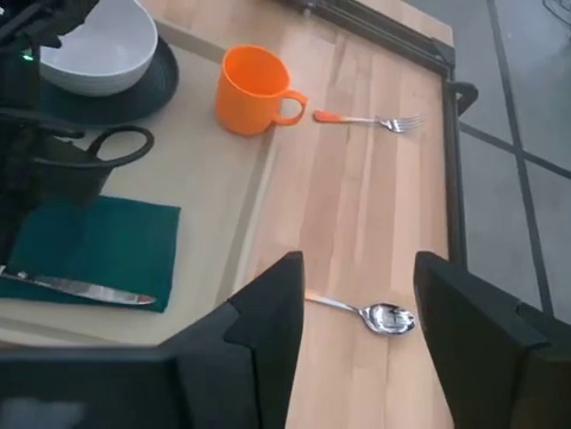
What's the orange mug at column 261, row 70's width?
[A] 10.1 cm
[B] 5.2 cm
[A] 10.1 cm
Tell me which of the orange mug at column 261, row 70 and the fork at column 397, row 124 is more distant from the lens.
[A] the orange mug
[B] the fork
[B] the fork
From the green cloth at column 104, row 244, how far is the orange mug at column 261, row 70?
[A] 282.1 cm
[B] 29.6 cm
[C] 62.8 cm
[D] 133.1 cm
[B] 29.6 cm
